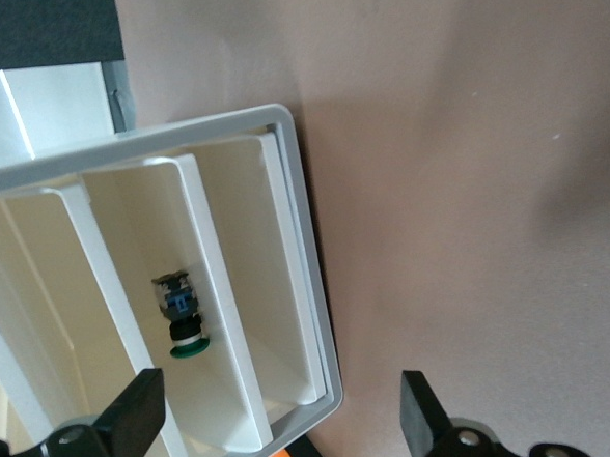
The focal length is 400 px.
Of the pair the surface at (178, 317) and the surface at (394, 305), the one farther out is the surface at (178, 317).
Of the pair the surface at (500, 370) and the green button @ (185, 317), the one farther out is the green button @ (185, 317).
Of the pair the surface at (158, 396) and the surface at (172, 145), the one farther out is the surface at (172, 145).
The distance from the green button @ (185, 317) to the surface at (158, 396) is 0.242 meters.
